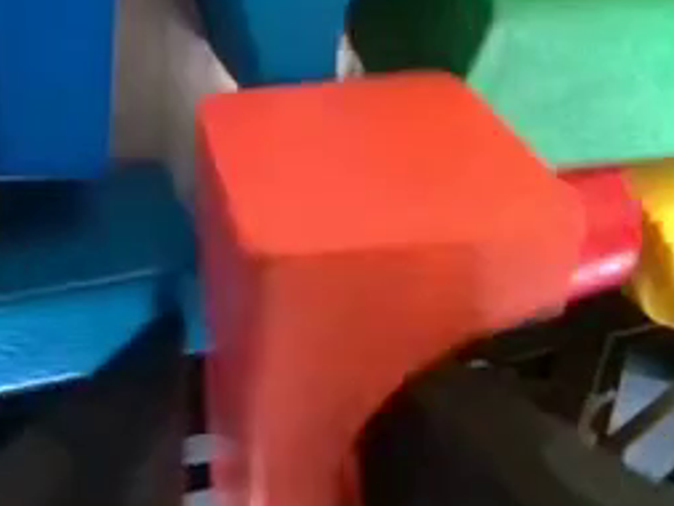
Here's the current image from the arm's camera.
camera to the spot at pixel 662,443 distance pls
Approx. 16.7 centimeters
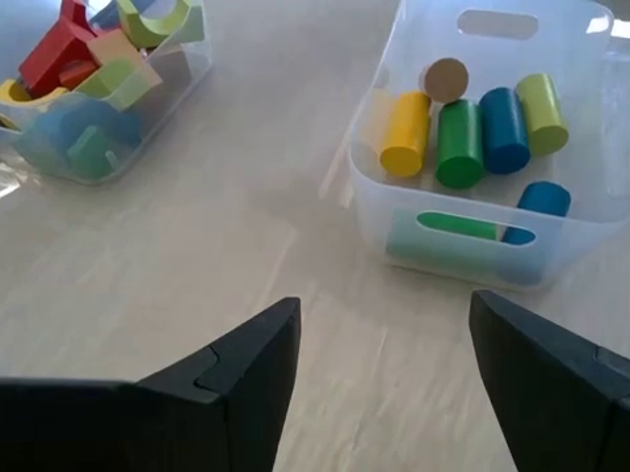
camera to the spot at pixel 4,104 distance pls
Approx. 26.6 centimeters
